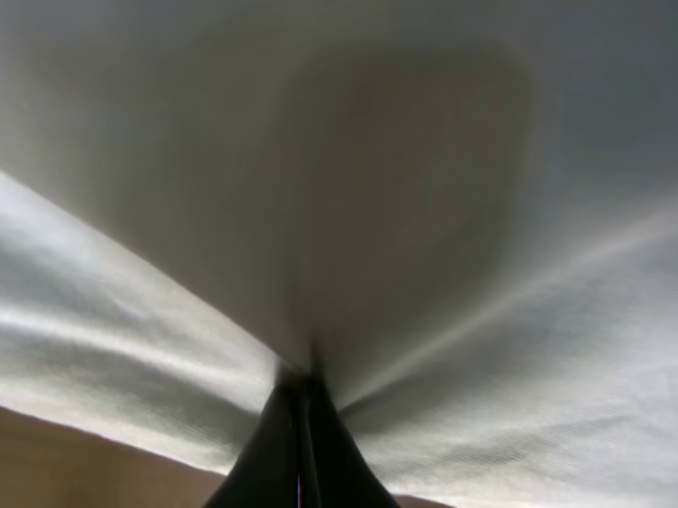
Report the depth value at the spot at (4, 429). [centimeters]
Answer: The depth is 11.0 centimeters.
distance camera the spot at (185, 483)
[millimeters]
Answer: The depth is 121 millimeters.
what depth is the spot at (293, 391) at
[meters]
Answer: Its depth is about 0.087 meters.
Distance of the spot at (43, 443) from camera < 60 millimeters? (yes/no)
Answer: No.
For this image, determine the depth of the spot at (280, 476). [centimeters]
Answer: The camera is 5.9 centimeters from the spot at (280, 476).
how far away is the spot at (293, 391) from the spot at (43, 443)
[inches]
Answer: roughly 3.1 inches
